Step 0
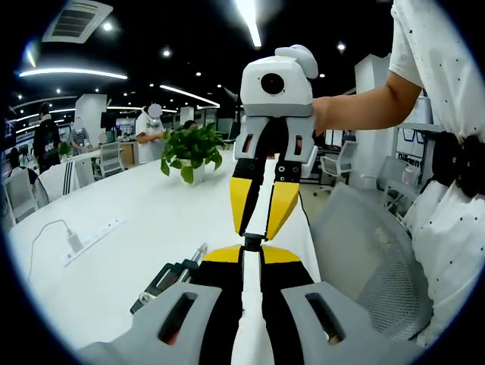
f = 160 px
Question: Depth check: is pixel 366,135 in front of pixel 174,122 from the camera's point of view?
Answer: yes

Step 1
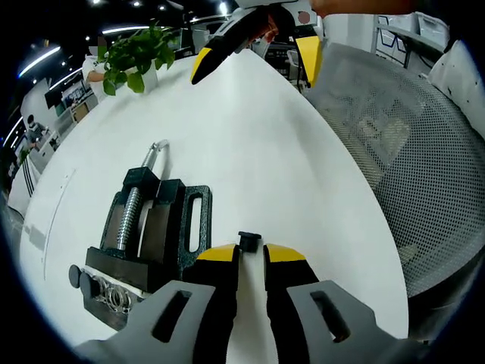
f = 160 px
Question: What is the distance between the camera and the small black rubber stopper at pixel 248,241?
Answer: 4.7 in

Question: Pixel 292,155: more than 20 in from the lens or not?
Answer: no

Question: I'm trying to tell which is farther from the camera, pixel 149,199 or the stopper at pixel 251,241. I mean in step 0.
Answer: pixel 149,199

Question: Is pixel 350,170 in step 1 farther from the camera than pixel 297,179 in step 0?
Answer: yes

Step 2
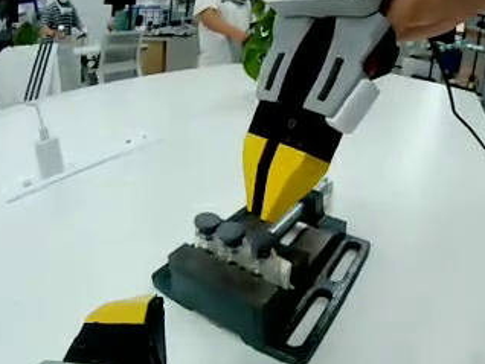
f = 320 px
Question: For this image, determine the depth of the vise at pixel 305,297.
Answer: 9.2 in

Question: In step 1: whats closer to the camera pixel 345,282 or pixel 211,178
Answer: pixel 345,282

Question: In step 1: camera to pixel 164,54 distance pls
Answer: 16.5 in

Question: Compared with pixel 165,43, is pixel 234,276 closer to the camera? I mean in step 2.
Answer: yes

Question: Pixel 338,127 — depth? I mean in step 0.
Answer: 9.3 in

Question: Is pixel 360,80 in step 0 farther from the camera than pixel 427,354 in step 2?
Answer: yes

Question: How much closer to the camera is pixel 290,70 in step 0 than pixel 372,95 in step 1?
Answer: 2.1 in

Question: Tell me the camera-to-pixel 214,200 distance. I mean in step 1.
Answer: 6.3 in

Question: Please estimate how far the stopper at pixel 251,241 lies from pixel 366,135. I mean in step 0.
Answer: 97.8 in

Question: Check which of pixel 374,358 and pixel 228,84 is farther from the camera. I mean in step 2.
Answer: pixel 228,84

